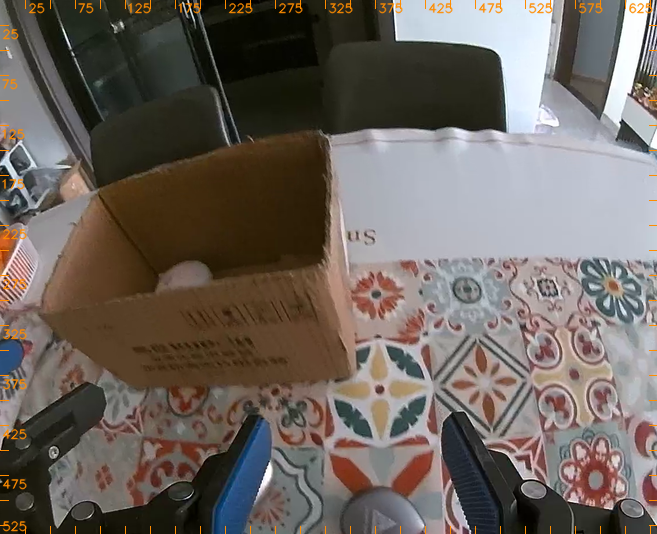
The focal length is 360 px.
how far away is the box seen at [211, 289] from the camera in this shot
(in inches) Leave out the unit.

7.3

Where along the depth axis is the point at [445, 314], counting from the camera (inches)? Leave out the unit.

12.6

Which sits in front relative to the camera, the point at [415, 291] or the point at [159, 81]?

point at [415, 291]

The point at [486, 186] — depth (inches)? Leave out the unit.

17.3

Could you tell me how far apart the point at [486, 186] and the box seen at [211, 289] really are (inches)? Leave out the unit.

15.4

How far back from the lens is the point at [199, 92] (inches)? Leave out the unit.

23.6

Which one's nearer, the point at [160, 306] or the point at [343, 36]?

point at [160, 306]

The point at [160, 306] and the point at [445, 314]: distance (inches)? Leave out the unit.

9.7

